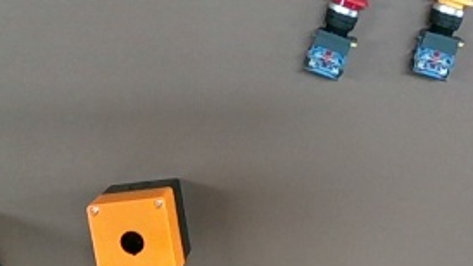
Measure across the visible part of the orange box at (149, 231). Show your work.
Actual size ~ 8.4 cm
Edges: (92, 239), (186, 227)
Size in pixels = sqrt((186 - 92)**2 + (239 - 227)**2) = 95 px
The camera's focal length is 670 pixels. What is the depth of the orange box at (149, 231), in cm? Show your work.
Depth = focal length * actual size / size in pixels = 670 * 8.4 / 95 = 59.2 cm
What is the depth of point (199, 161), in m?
0.647
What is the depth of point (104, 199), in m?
0.607
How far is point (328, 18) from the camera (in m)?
0.601
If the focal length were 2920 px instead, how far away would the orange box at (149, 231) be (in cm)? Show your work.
Depth = focal length * actual size / size in pixels = 2920 * 8.4 / 95 = 258.2 cm
